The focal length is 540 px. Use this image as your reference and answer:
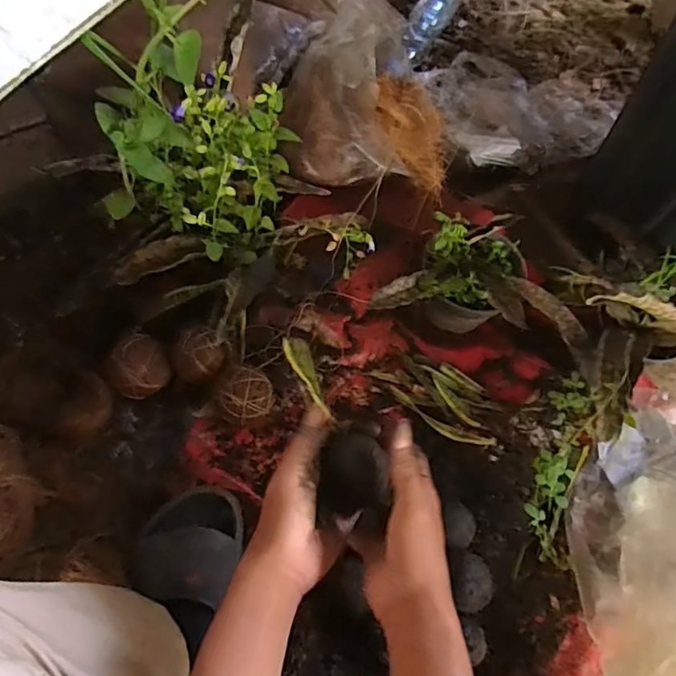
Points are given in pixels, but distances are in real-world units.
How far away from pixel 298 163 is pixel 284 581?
0.551 metres

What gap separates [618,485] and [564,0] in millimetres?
1003

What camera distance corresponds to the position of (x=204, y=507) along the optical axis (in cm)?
60.6

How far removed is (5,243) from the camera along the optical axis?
77.3 centimetres

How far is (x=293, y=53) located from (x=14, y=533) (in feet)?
2.551

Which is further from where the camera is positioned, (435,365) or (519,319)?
(435,365)

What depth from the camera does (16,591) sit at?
1.187ft

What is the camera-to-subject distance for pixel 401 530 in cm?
36.0

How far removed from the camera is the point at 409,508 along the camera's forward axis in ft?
1.192

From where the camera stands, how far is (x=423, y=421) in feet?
2.333

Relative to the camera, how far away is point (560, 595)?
63.3cm

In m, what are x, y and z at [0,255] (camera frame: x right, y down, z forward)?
(-0.478, -0.117, 0.762)

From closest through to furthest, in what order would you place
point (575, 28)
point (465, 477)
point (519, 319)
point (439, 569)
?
point (439, 569) < point (519, 319) < point (465, 477) < point (575, 28)

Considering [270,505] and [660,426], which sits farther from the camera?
[660,426]

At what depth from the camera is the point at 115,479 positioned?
630mm

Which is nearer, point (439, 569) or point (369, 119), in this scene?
point (439, 569)

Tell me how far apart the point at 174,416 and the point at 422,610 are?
43.2cm

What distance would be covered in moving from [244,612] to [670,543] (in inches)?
17.99

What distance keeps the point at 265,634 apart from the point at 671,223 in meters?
0.646

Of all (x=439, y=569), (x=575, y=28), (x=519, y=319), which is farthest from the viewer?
(x=575, y=28)

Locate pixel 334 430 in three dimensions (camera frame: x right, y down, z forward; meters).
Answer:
(-0.003, 0.074, 0.432)

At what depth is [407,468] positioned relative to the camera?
0.373 meters

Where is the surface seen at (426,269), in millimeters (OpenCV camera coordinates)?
(114, -88, 698)
